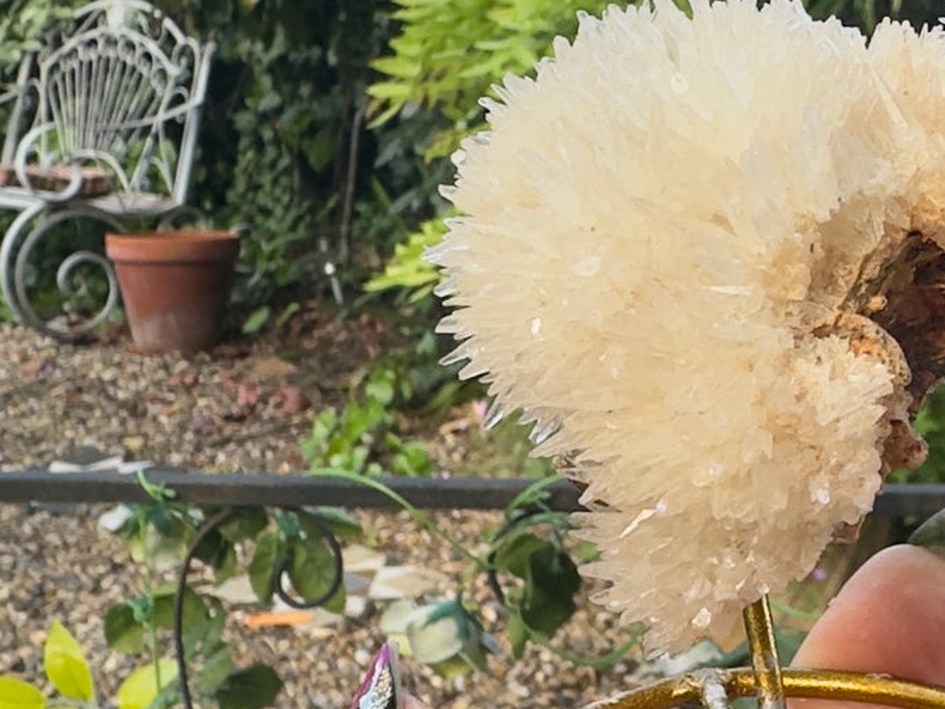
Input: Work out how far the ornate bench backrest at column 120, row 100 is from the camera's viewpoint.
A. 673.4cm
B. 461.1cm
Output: B
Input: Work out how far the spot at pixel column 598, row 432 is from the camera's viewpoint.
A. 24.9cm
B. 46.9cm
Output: B
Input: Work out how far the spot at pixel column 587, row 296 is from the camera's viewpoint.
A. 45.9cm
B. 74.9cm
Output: A
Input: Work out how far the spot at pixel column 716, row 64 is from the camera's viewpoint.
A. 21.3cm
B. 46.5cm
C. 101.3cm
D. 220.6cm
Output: B
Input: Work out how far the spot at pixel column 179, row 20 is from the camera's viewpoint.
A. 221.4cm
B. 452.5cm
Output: B
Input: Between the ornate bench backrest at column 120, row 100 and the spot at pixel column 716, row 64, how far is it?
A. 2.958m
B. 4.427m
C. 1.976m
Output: B
